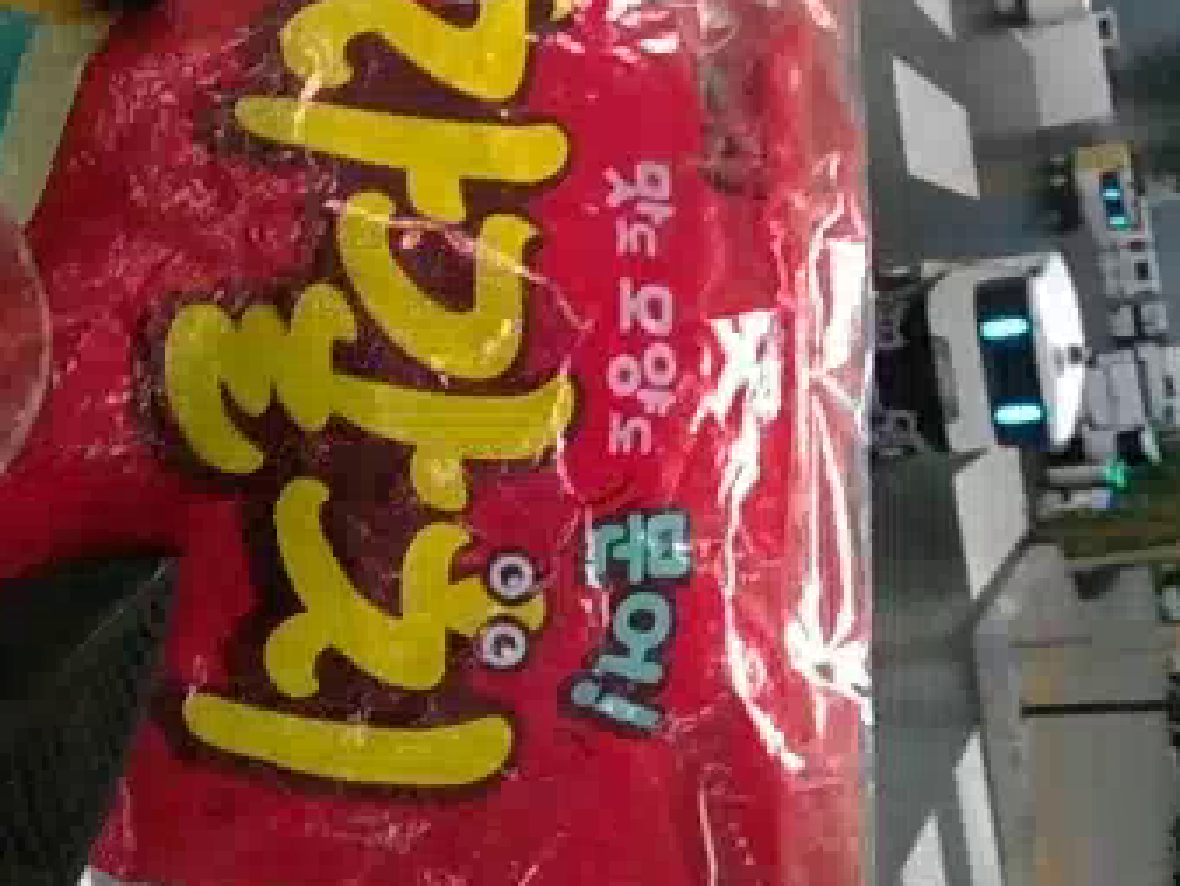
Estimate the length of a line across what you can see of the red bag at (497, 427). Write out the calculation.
Real span: about 11.2 cm
Edge pixels: (36, 427), (863, 427)
Apparent span = 863 - 36 = 827 px
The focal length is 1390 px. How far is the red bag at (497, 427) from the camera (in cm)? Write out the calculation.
Distance = focal length * real span / apparent span = 1390 * 11.2 / 827 = 18.8 cm
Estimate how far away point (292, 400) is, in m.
0.169
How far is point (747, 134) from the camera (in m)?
0.199
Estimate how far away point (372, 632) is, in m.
0.169
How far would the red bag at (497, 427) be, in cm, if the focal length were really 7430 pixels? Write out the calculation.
Distance = focal length * real span / apparent span = 7430 * 11.2 / 827 = 100.6 cm
